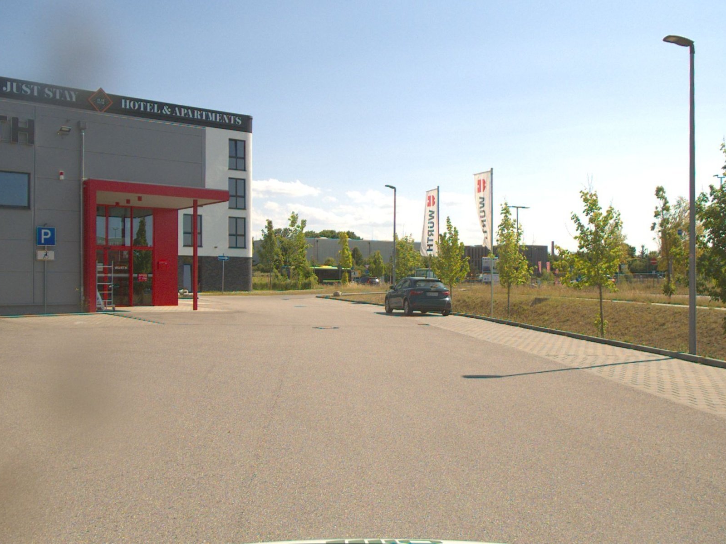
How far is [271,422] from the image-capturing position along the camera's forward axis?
757 centimetres

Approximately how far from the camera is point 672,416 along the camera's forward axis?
26.5 ft

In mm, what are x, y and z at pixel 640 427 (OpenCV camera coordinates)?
(2793, 1491, 7442)

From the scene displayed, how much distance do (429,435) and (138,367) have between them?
638 centimetres

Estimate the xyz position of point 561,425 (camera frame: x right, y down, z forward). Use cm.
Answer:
(198, 146, 738)

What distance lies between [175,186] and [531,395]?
20340 millimetres

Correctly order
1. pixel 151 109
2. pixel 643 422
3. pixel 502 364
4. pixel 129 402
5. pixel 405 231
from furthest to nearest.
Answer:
1. pixel 151 109
2. pixel 405 231
3. pixel 502 364
4. pixel 129 402
5. pixel 643 422

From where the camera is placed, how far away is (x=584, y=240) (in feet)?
86.8

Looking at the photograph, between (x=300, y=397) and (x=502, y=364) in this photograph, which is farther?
(x=502, y=364)

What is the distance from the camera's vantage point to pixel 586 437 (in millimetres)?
6903

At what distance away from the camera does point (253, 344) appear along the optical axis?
15.6 m

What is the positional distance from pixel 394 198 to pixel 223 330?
68.3ft

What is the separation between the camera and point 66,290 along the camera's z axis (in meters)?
24.8

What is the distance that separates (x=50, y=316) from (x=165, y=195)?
578cm

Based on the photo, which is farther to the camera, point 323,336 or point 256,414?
point 323,336

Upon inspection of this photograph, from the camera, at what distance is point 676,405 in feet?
28.6

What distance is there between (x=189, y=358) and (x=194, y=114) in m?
50.1

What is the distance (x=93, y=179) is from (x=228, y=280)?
37196 millimetres

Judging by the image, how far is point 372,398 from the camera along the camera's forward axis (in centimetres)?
896

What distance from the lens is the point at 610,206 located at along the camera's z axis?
1070 inches

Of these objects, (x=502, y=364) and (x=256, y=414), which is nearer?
(x=256, y=414)

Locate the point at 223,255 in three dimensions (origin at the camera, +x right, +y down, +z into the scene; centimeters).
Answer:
(-1020, -112, 5329)

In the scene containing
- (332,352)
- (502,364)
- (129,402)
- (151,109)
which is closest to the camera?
(129,402)
